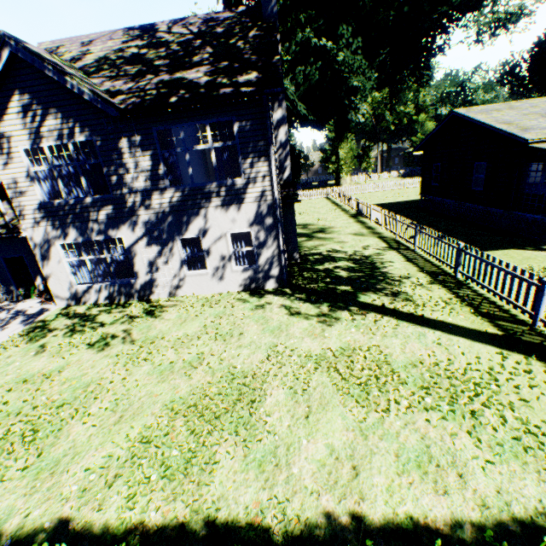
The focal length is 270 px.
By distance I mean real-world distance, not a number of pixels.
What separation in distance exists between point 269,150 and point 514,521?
32.7ft

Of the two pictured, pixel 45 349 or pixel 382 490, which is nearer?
pixel 382 490

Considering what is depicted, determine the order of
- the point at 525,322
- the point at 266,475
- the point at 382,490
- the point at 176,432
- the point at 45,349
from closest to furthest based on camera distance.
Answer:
the point at 382,490
the point at 266,475
the point at 176,432
the point at 525,322
the point at 45,349

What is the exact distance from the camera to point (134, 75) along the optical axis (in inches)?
396

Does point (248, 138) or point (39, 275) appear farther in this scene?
point (39, 275)

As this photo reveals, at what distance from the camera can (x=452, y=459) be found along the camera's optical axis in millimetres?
4289

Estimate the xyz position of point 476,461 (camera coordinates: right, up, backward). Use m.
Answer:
(3.14, -2.91, -4.21)

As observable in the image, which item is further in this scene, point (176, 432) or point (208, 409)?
point (208, 409)

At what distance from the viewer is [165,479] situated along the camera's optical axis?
177 inches

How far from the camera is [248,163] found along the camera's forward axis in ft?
31.6

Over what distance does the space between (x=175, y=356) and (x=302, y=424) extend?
418cm

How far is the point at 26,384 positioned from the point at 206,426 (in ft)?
18.3

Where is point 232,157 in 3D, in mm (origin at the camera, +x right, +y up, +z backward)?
(-1487, 4241, -10016)

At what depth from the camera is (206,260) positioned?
35.9 ft

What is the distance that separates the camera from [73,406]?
630 centimetres

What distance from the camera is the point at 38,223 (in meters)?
10.7

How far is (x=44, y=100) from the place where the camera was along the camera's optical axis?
9195 millimetres

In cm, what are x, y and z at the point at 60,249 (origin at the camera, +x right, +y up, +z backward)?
(-861, 95, -1109)

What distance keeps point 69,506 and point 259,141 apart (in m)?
10.0

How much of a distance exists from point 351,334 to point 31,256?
14495mm

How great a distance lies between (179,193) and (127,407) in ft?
23.5

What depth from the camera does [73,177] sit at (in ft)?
33.8

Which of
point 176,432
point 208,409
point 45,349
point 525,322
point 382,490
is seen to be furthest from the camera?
point 45,349
